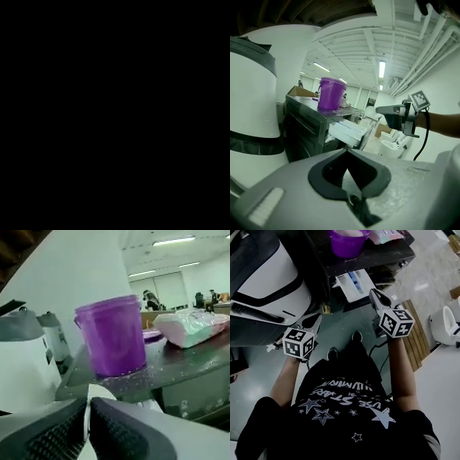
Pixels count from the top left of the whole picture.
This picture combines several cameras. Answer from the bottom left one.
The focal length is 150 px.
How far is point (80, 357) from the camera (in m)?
0.541
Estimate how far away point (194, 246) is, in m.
3.395
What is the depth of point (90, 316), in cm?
31.4
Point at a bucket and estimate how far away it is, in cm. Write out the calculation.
Pixel: (113, 335)
Endpoints: (87, 344), (141, 331)
Size in pixels = sqrt((141 - 87)^2 + (344 - 331)^2) = 56 px
Real size ≈ 12.5 cm
Depth = focal length * real size / size in pixels = 150 * 12.5 / 56 = 33.5 cm
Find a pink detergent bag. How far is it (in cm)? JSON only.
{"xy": [199, 324], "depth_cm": 33.7}
